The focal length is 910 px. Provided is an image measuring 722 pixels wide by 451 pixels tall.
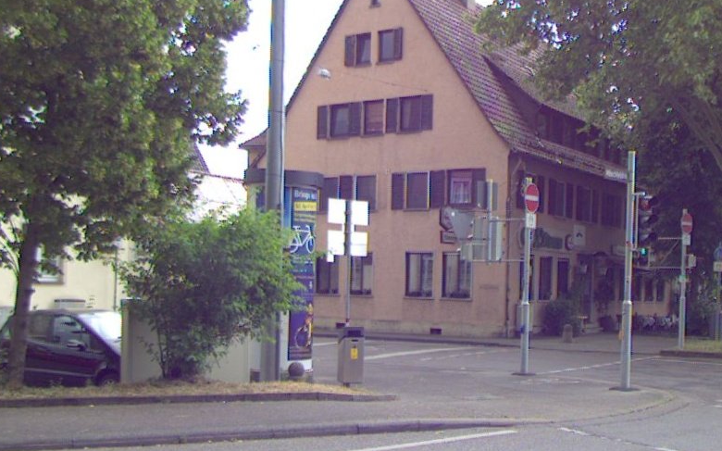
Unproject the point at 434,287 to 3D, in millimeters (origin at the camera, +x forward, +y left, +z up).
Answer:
(33736, -2762, -2210)

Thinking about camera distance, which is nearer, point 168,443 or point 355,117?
point 168,443

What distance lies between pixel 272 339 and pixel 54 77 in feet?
16.9

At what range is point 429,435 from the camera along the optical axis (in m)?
9.48

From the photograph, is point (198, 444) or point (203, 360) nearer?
point (198, 444)

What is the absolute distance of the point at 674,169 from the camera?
109 feet

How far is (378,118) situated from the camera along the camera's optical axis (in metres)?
35.5

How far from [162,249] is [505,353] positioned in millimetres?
13189

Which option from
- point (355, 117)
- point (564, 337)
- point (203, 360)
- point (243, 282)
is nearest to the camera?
point (243, 282)

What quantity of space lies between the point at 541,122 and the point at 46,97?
27568mm

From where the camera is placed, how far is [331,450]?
8.52m

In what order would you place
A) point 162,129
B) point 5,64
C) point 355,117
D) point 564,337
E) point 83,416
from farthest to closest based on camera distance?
point 355,117 → point 564,337 → point 162,129 → point 5,64 → point 83,416

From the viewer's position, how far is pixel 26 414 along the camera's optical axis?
9.28 metres

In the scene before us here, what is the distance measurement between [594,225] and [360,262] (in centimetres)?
1039

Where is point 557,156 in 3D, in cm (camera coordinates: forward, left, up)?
(3499, -758, 251)

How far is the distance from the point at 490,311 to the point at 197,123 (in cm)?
2197

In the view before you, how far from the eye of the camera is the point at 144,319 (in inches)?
539

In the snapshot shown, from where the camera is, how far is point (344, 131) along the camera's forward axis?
3660 cm

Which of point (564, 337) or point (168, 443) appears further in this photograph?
point (564, 337)

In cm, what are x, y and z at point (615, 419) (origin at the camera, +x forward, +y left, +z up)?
(1101, -316, -231)

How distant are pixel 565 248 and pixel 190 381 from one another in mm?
27142

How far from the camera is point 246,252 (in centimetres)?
1211

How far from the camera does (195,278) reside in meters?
12.8
